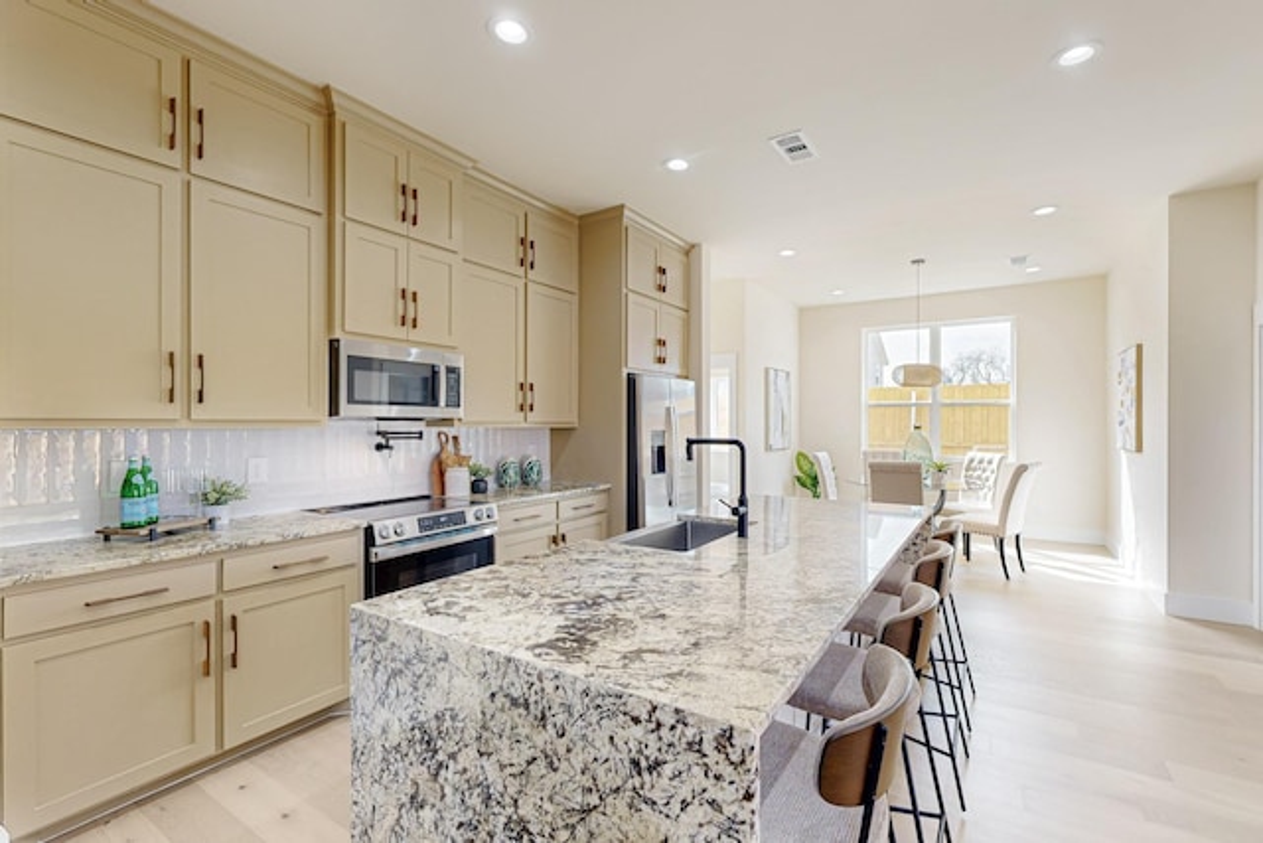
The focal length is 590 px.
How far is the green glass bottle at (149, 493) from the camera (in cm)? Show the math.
Edges: (148, 456), (154, 523)
Real size ≈ 25.3 cm
Apparent size = sqrt((154 - 148)^2 + (523 - 456)^2) = 67 px
Distance from the camera = focal length * real size / apparent size = 590 * 25.3 / 67 = 222.8 cm
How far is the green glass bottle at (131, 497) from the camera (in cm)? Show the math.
Edges: (133, 456), (133, 529)
Real size ≈ 26.4 cm
Apparent size = 529 - 456 = 73 px
Distance from the camera = focal length * real size / apparent size = 590 * 26.4 / 73 = 213.4 cm
